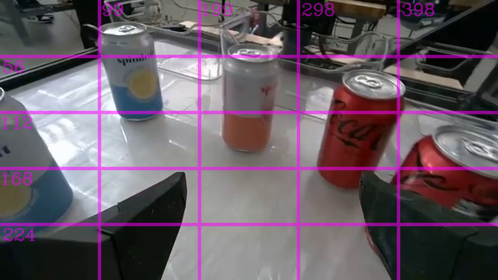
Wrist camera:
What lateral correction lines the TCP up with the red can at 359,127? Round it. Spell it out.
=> Right by nine centimetres
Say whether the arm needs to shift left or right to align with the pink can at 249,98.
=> Left
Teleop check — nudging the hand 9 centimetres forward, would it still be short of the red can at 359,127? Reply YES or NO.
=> YES
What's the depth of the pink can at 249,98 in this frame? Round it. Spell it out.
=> Twenty-eight centimetres
